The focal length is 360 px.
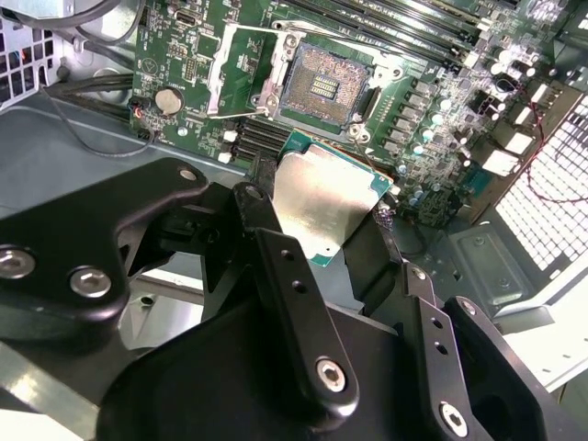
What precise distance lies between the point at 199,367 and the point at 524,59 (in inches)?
12.18

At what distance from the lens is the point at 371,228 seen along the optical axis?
142 mm

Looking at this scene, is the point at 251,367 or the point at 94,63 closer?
the point at 251,367

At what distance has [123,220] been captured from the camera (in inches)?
3.12

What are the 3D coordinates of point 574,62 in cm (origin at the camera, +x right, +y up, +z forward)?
(19.5, 10.8, 24.9)

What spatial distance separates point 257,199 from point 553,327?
213 millimetres

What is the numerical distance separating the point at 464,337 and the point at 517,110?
0.244 m

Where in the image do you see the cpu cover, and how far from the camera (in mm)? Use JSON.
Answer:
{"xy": [237, 68], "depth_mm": 276}

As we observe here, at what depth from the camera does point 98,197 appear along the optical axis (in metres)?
0.082

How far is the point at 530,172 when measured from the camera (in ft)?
0.899

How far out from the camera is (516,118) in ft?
0.912

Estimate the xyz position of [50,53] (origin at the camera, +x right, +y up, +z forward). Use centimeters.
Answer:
(-18.6, 12.7, 27.6)

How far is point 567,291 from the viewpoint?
217 millimetres

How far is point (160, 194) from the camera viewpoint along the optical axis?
0.304 ft

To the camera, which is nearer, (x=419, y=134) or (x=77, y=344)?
(x=77, y=344)

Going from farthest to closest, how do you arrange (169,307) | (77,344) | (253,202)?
1. (169,307)
2. (253,202)
3. (77,344)

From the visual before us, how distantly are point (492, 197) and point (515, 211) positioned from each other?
0.029m

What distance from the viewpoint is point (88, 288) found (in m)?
0.061

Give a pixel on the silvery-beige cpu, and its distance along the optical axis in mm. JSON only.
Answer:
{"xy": [316, 197], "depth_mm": 144}
